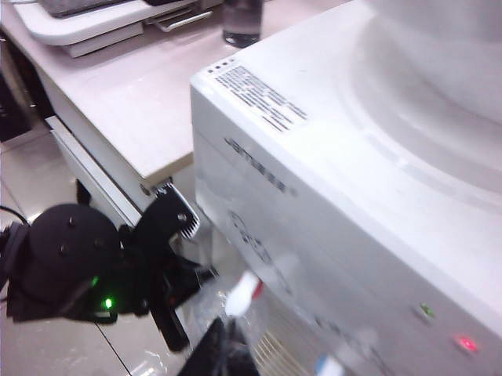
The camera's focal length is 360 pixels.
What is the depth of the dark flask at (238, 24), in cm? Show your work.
Actual size ~ 6.8 cm
Endpoints: (222, 24), (261, 24)
Size in pixels = 261 - 222 = 39 px
Distance from the camera = focal length * actual size / size in pixels = 360 * 6.8 / 39 = 62.8 cm
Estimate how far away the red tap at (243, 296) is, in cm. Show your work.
Actual size ~ 2.2 cm
Endpoints: (232, 288), (252, 303)
Size in pixels = sqrt((252 - 232)**2 + (303 - 288)**2) = 25 px
Distance from the camera = focal length * actual size / size in pixels = 360 * 2.2 / 25 = 31.7 cm
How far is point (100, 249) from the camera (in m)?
0.26
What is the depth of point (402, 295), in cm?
18.8
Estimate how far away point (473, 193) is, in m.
0.19
